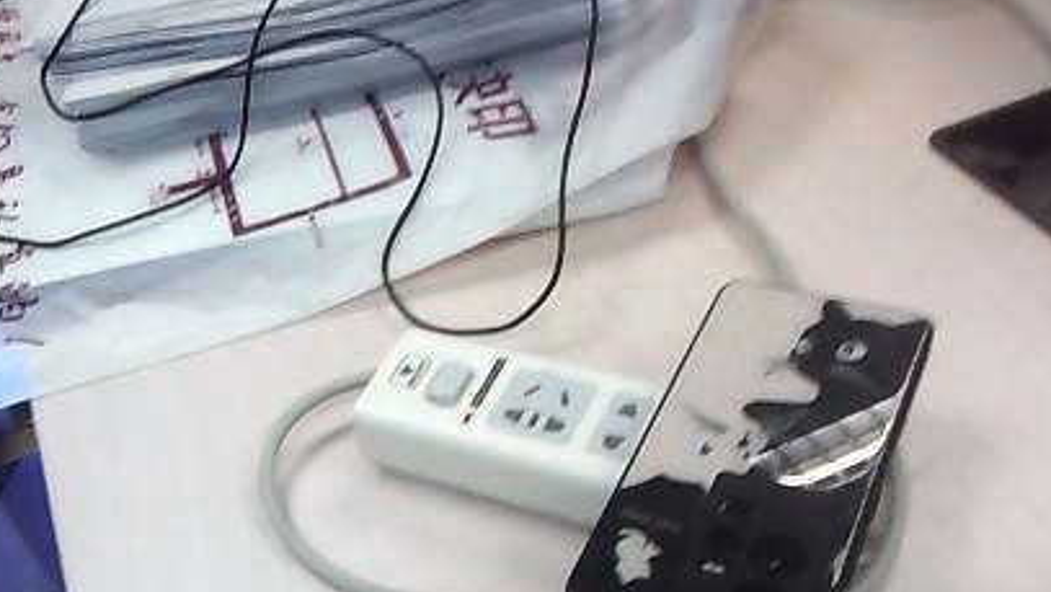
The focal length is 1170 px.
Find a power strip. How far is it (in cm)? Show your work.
Pixel: (515, 427)
Opposite edges: (479, 495), (520, 354)
Size in the image = √((520 − 479)² + (495 − 354)²) = 147 px
Actual size ≈ 6.1 cm
Depth = focal length × actual size ÷ size in the image = 1170 × 6.1 ÷ 147 = 48.6 cm
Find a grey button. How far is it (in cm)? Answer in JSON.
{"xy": [453, 381], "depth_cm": 47.4}
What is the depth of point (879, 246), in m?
0.540
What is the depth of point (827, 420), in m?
0.412
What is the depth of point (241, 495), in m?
0.501
